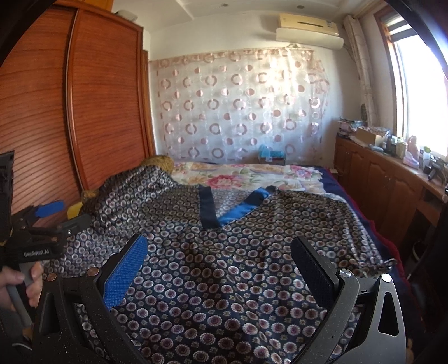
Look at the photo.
What depth does the camera see the bed at <331, 179> at in cm? Leave out the unit.
Answer: 110.3
The surface at <177, 180> is how far from the camera in cm? Leave out the unit.
Answer: 123.8
the surface at <310, 134> or the floral quilt at <246, 174> nearer to camera
Answer: floral quilt at <246, 174>
What distance separates the surface at <356, 113> from the camera in cm? Leave out the unit.
Answer: 153.2
